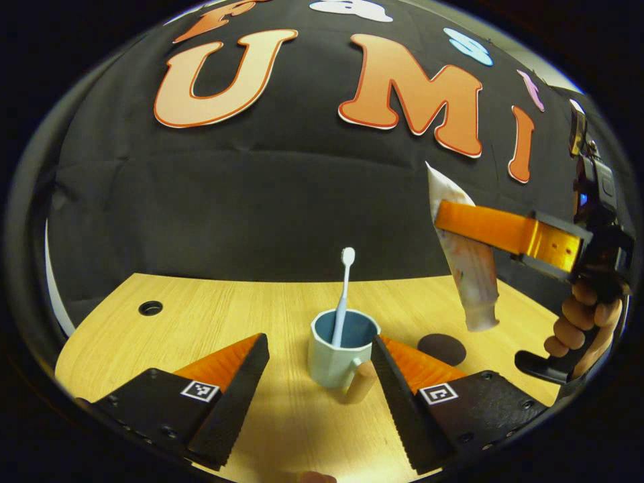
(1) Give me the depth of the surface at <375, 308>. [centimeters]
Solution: Around 43.1 centimeters.
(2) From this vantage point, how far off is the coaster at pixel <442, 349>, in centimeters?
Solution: Around 29.9 centimeters.
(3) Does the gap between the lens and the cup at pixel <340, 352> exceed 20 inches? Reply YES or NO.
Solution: NO.
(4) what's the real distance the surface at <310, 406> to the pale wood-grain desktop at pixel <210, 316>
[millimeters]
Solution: Around 261 millimeters.
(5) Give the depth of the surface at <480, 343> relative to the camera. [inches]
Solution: Around 11.6 inches.
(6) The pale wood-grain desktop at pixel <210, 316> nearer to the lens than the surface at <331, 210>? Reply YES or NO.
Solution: YES.
